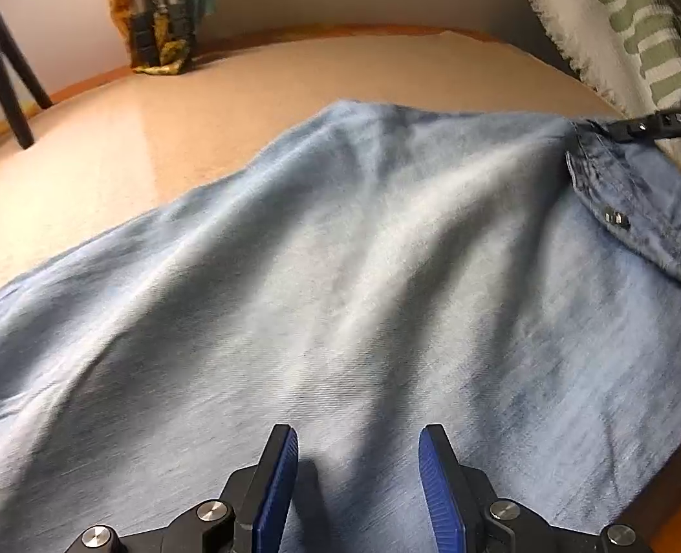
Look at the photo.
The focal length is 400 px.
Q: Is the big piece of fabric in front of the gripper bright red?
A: No, the fabric is a faded light blue.
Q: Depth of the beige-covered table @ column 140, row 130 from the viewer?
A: 25 cm
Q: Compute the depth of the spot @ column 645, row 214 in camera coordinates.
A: 18 cm
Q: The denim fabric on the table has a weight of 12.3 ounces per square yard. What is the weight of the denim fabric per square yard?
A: The denim fabric weighs 12.3 ounces per square yard.
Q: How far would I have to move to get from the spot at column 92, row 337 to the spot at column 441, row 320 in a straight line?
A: 13 cm
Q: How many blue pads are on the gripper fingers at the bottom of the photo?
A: There are two blue pads, one on each finger.
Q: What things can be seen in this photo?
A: There is a blue denim garment on a beige surface, a black gripper with blue pads, part of another black gripper at the right, a green and white fringed fabric, and a dark object with yellowish material at the back.
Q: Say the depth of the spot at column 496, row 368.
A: 13 cm
